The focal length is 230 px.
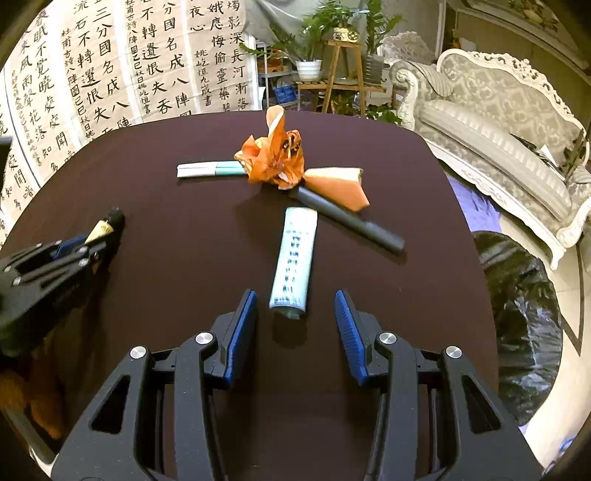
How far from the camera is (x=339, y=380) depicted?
9.7 cm

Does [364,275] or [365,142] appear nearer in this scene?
[364,275]

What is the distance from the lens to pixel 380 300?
0.12 m

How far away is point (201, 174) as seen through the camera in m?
0.21

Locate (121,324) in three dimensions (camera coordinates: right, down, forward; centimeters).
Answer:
(-11.7, 5.6, 11.1)

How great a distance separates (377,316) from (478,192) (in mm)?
1671

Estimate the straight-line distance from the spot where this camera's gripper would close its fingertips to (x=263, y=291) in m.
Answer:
0.02

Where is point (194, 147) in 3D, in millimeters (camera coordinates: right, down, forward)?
(-135, -122, 262)

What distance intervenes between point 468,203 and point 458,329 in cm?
144.1

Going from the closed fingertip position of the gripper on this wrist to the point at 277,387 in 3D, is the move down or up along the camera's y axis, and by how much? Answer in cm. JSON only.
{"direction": "down", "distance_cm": 3.7}

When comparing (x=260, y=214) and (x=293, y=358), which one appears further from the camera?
(x=260, y=214)

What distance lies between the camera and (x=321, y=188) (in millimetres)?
175

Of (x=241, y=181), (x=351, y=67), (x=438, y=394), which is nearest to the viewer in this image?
(x=438, y=394)

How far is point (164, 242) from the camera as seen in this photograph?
0.16 meters

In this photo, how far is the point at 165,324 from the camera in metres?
0.12

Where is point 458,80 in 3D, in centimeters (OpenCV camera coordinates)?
(140.5, -137.2, 122.1)

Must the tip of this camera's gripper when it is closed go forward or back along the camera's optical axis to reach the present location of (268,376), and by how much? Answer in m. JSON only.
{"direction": "back", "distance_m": 0.030}

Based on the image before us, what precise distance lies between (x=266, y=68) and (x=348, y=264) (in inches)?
57.07

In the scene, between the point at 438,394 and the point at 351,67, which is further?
the point at 351,67

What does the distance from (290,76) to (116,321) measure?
1.65 meters

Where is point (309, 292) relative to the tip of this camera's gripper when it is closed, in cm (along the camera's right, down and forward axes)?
(0.7, -0.6, 0.2)

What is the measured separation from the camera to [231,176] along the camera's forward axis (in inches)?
8.25

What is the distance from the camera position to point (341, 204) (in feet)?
0.55

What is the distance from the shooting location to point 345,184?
6.18 inches

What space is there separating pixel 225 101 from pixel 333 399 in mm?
1243

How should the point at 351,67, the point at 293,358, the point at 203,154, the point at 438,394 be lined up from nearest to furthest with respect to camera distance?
the point at 438,394 < the point at 293,358 < the point at 203,154 < the point at 351,67

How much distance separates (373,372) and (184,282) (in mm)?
123
